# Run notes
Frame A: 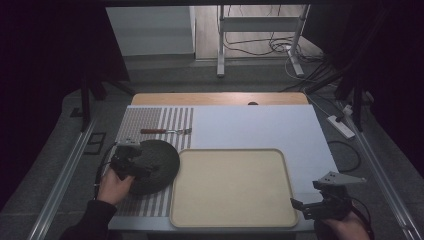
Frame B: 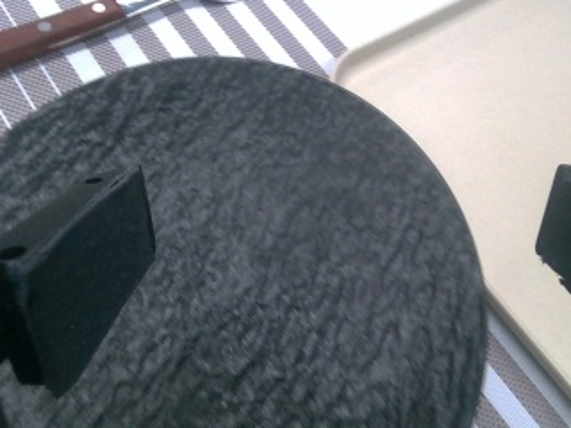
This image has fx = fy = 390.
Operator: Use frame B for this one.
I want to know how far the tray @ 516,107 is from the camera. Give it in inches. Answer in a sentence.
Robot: Measured from the camera, the tray @ 516,107 is 8.7 inches away.
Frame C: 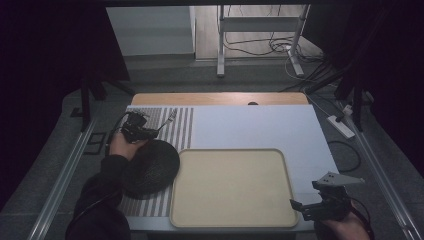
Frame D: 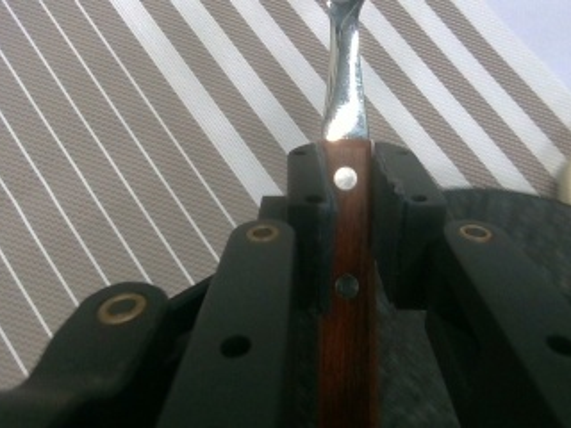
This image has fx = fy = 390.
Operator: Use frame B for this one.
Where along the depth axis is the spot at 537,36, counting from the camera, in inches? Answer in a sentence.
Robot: Seen from the camera, the spot at 537,36 lies at a depth of 9.8 inches.
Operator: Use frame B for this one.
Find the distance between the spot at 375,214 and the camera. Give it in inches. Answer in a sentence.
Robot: In camera coordinates, the spot at 375,214 has a depth of 6.7 inches.
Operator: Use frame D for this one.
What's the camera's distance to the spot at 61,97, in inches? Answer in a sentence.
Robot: In camera coordinates, the spot at 61,97 has a depth of 6.5 inches.
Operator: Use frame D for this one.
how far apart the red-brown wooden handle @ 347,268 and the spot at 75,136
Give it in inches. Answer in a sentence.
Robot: In the real scene, the red-brown wooden handle @ 347,268 and the spot at 75,136 are separated by 4.9 inches, point to point.
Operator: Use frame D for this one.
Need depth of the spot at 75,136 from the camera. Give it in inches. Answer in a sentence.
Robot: From the look of it, the spot at 75,136 is 6.3 inches from the camera.
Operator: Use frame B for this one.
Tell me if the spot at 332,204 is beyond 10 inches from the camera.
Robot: No.
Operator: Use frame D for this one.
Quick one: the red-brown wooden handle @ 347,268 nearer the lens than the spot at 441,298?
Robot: No.
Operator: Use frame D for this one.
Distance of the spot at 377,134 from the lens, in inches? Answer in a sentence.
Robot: From the look of it, the spot at 377,134 is 6.4 inches from the camera.
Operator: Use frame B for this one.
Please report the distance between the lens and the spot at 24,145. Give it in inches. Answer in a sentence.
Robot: From where the picture was taken, the spot at 24,145 is about 6.5 inches away.
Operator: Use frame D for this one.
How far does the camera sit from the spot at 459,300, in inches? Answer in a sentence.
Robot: The depth at the spot at 459,300 is 2.7 inches.
